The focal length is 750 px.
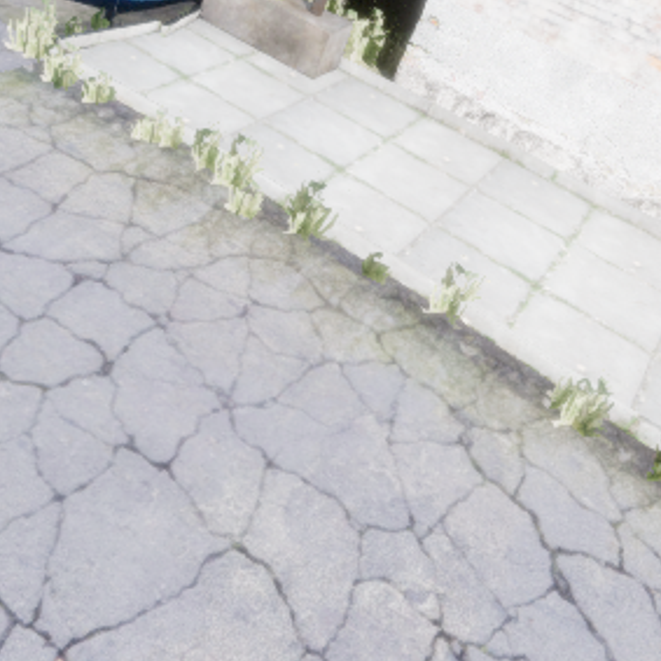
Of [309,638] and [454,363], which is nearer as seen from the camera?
[309,638]

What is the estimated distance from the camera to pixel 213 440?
455cm

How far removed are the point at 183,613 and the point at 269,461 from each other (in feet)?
3.52

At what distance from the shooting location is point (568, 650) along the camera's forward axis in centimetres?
455

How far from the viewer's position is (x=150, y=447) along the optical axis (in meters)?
4.34

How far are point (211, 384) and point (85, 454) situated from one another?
992mm

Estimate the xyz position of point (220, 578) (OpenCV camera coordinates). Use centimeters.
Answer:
(-60, 124, 400)

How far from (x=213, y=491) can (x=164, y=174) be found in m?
3.07

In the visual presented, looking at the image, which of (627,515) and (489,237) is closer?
(627,515)

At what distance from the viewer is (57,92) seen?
6.59 m

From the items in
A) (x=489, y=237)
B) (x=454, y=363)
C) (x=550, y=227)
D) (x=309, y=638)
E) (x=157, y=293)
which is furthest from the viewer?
(x=550, y=227)

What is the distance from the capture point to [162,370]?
4.76m

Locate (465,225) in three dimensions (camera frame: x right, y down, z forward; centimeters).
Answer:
(118, -101, 732)

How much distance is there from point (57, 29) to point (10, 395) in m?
5.07

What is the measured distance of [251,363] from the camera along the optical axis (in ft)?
16.7

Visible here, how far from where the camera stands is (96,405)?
439 centimetres

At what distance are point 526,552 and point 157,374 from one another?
2375 millimetres

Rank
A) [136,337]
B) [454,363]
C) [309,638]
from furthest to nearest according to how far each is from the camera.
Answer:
1. [454,363]
2. [136,337]
3. [309,638]

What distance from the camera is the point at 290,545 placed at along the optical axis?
4288 millimetres

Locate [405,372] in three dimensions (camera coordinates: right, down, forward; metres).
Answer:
(0.46, 0.26, 5.59)

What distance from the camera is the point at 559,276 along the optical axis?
7.19 m

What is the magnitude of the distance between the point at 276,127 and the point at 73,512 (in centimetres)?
477

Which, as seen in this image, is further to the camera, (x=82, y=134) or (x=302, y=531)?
(x=82, y=134)
